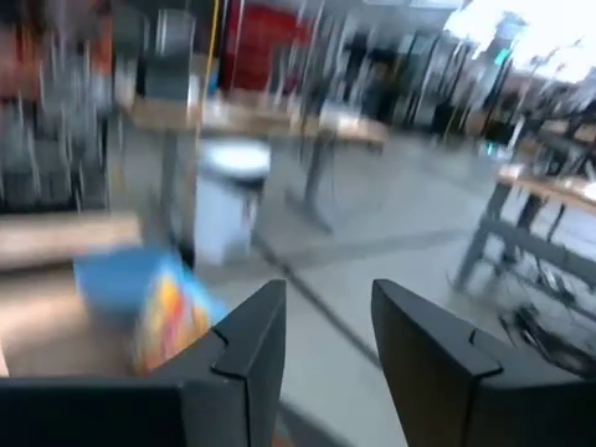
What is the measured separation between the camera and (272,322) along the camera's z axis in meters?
0.078

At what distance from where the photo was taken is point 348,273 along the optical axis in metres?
2.434

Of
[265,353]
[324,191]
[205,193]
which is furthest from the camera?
[324,191]

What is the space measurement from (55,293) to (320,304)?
1.638m

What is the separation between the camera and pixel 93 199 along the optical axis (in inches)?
83.88

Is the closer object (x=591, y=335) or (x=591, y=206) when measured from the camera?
(x=591, y=206)

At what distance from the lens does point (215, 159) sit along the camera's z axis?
2107mm

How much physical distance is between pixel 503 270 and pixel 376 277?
1036mm

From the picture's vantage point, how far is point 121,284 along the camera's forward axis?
0.563 meters

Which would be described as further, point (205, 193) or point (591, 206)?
point (205, 193)

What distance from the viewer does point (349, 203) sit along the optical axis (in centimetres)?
345.6

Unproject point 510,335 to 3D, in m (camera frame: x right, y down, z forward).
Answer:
(1.158, 0.613, 2.192)

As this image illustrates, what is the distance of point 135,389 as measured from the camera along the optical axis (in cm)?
3.4

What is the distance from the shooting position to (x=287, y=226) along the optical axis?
2.809m

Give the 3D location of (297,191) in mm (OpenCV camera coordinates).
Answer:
(-8, -267, 3409)

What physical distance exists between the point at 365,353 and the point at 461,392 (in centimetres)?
189.0

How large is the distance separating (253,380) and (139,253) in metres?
0.628

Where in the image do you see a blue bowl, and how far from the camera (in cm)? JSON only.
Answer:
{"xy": [127, 279], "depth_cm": 57.4}
